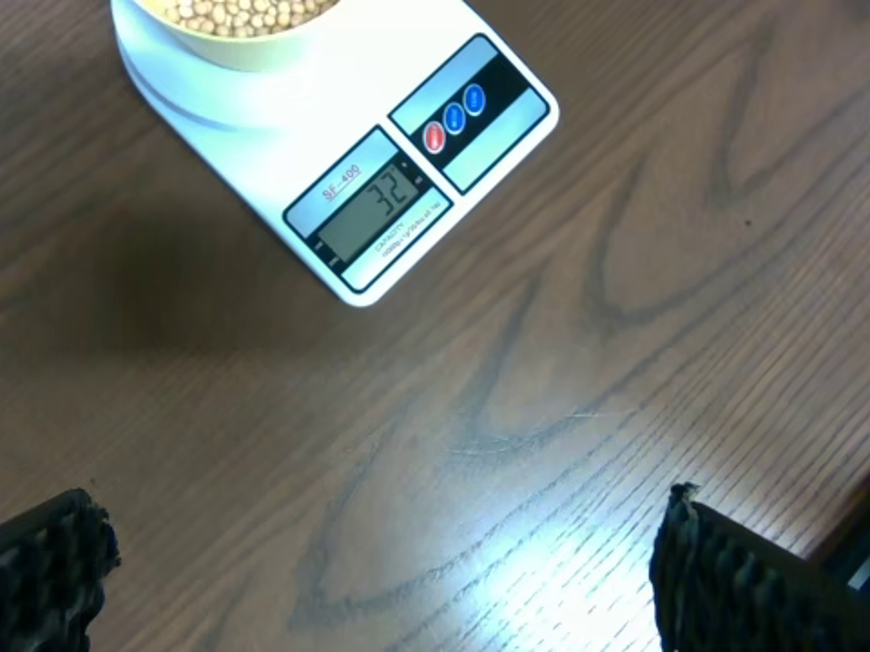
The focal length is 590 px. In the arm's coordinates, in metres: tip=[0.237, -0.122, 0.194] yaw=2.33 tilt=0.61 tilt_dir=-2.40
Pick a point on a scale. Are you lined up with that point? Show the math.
Scale: at (359, 142)
Spot straight below the gripper: (378, 455)
Gap right in the image ≈ -0.012 m
Gap up in the image ≈ 0.153 m
Image right, in the arm's axes = (cos(yaw), sin(yaw)) = (cos(2.33), sin(2.33)) = (-0.688, 0.725)
Image up, in the arm's axes = (-sin(yaw), cos(yaw)) = (-0.725, -0.688)
Move = gap right × image right + gap up × image up = -0.012 × (-0.688, 0.725) + 0.153 × (-0.725, -0.688) = (-0.103, -0.114) m
Target = tip + move = (0.237, -0.122) + (-0.103, -0.114) = (0.134, -0.236) m
Distance to move = √((-0.103)² + (-0.114)²) = 0.154 m
Lined up (within 0.02 m)? 0.154 ≥ 0.02, so no
